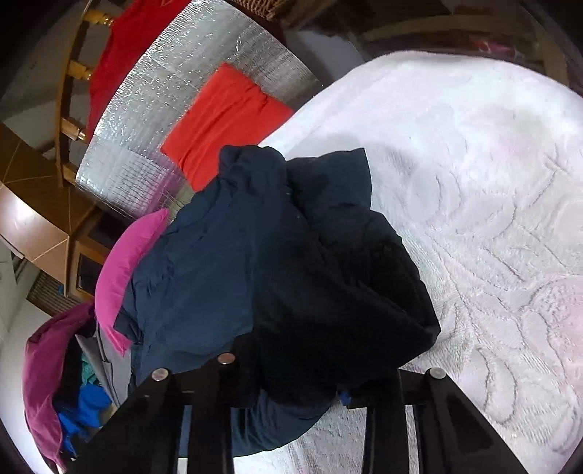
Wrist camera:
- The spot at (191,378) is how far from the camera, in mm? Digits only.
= 67
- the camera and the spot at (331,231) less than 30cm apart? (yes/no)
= yes
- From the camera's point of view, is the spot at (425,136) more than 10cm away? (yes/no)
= yes
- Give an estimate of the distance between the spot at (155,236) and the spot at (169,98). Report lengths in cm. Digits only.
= 54.7
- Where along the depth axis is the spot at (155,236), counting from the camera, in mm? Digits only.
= 490
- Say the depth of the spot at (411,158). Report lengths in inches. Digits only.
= 6.9
